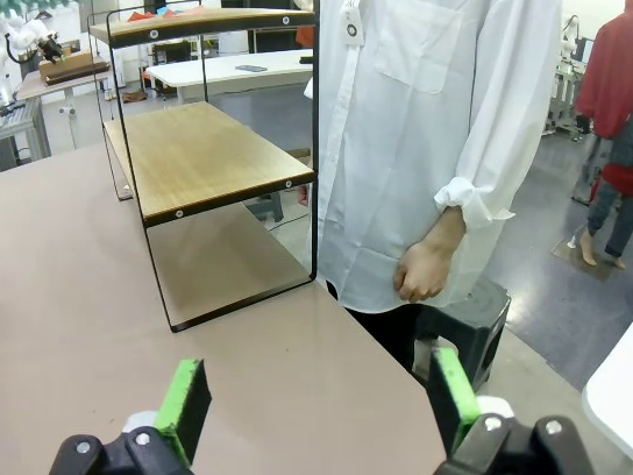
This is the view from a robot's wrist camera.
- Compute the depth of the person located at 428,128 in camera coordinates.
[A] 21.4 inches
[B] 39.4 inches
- A
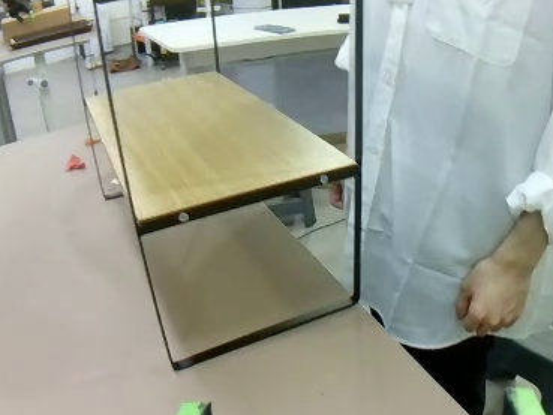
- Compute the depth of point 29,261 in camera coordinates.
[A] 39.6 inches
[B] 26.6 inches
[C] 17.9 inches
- B
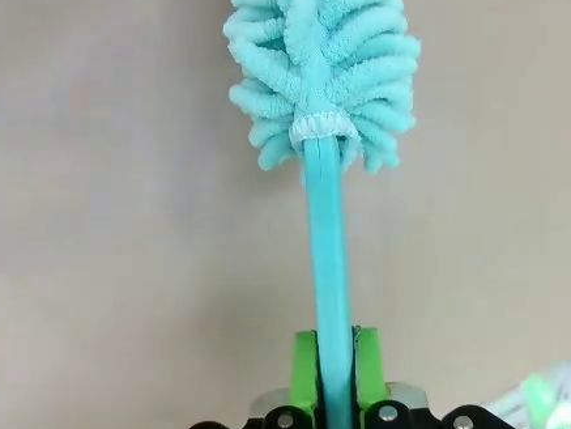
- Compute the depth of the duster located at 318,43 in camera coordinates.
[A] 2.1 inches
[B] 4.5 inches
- B
